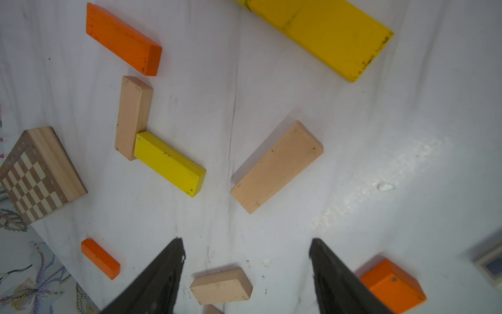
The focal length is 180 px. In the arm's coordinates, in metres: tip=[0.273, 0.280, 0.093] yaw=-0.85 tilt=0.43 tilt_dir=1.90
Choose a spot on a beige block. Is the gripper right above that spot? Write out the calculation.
Beige block: pixel (277, 166)
Going straight down, the gripper lands at: (276, 190)
Error right in the image ≈ -0.001 m
Error up in the image ≈ 0.021 m
Image right, in the arm's axes = (cos(yaw), sin(yaw)) = (cos(-0.85), sin(-0.85)) = (0.660, -0.751)
Image up, in the arm's axes = (-sin(yaw), cos(yaw)) = (0.751, 0.660)
Move = error right * image right + error up * image up = -0.001 * (0.660, -0.751) + 0.021 * (0.751, 0.660) = (0.015, 0.015) m
New position = tip + move = (0.273, 0.280) + (0.015, 0.015) = (0.288, 0.295) m
Distance to move = sqrt(0.015^2 + 0.015^2) = 0.021 m
Lined up (within 0.02 m)? 0.021 >= 0.02, so no
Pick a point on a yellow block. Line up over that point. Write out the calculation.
Yellow block: pixel (169, 162)
Going straight down, the gripper lands at: (276, 190)
Error right in the image ≈ -0.121 m
Error up in the image ≈ 0.006 m
Image right, in the arm's axes = (cos(yaw), sin(yaw)) = (cos(-0.85), sin(-0.85)) = (0.660, -0.751)
Image up, in the arm's axes = (-sin(yaw), cos(yaw)) = (0.751, 0.660)
Move = error right * image right + error up * image up = -0.121 * (0.660, -0.751) + 0.006 * (0.751, 0.660) = (-0.075, 0.095) m
New position = tip + move = (0.273, 0.280) + (-0.075, 0.095) = (0.198, 0.375) m
Distance to move = sqrt((-0.075)^2 + 0.095^2) = 0.121 m
Lined up before the move (within 0.02 m)? 0.121 >= 0.02, so no
